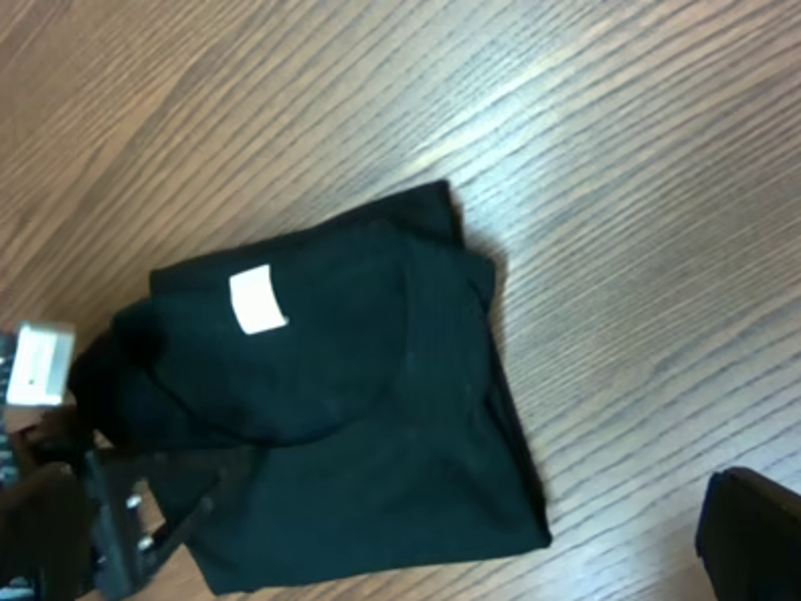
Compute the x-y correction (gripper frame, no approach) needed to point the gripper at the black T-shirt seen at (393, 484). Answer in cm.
0.2 cm to the left, then 19.7 cm down.
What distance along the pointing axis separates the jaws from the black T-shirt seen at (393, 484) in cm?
21.2 cm.
